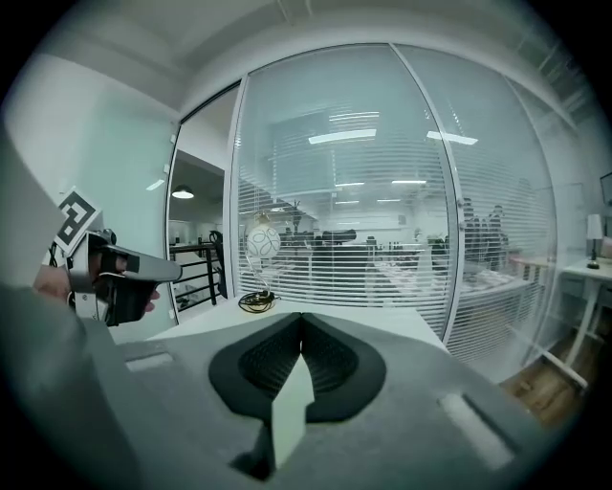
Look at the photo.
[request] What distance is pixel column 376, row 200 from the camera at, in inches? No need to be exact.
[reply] 21 inches
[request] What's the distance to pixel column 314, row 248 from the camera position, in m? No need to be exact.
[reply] 0.61 metres
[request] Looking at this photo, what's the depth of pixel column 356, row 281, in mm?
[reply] 555 millimetres
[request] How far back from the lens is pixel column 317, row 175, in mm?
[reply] 587 millimetres
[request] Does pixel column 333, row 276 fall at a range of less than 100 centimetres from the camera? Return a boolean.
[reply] True
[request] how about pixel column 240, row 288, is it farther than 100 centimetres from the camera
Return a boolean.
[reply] False
